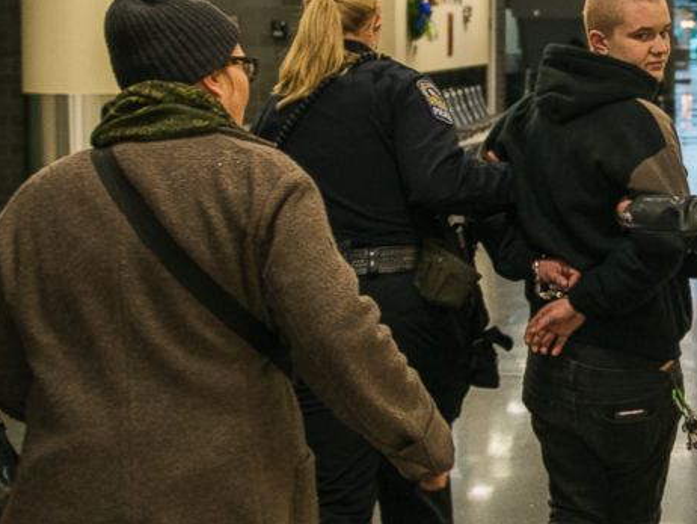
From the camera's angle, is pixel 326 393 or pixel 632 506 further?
pixel 632 506

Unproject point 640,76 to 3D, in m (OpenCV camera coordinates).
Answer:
(0.62, -0.39, 3.94)

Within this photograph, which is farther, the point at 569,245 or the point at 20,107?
the point at 20,107

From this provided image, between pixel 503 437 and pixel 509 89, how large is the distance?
2903cm

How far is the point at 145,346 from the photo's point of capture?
268 cm

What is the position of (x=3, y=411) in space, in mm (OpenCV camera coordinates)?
(-545, 237, 2998)

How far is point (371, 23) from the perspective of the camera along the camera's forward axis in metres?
4.12

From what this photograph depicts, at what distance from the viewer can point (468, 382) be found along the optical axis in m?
4.18

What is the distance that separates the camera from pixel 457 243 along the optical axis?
163 inches

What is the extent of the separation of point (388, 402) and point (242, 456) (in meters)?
0.23

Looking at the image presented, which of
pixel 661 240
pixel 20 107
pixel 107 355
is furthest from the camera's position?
pixel 20 107

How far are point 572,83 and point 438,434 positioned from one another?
1.35 meters

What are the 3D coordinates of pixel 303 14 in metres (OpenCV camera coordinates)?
(-0.10, -0.54, 4.08)

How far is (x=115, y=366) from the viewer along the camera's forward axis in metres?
2.68

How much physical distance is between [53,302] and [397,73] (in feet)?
4.91

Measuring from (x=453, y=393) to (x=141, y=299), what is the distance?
1604 mm

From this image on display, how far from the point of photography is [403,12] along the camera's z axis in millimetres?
19404

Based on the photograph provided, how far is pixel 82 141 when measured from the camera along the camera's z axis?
43.0 ft

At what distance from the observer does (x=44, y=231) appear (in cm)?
272

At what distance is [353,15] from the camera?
4.06 metres

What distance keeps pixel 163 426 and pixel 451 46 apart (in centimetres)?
2175

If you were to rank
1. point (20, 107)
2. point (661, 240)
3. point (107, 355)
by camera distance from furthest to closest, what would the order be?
point (20, 107) > point (661, 240) > point (107, 355)
